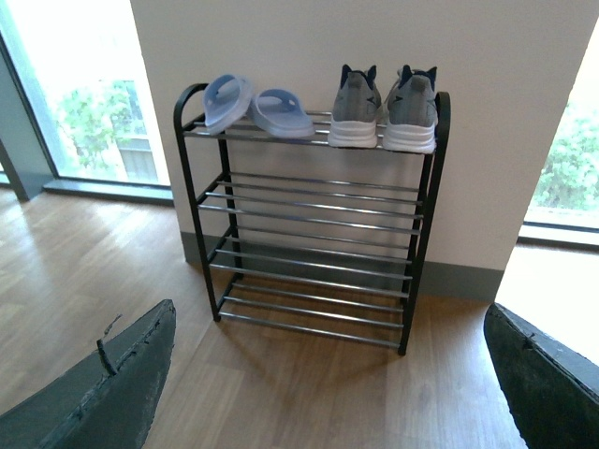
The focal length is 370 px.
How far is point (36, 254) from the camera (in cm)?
130.3
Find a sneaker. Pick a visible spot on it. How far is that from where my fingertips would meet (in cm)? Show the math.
Where the fingertips would meet: pixel (329, 312), depth: about 10.0 cm
Sneaker: pixel (357, 107), depth: about 60.2 cm
Forward = object depth - fingertip depth = 60.2 - 10.0 = 50.2 cm
Right of the fingertips: about 8.5 cm
Down from the fingertips: about -22.0 cm
Distance = sqrt(forward^2 + right^2 + down^2) = sqrt(50.2^2 + 8.5^2 + (-22.0)^2) = 55.5 cm
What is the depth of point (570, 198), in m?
1.176
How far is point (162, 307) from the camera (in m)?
0.092
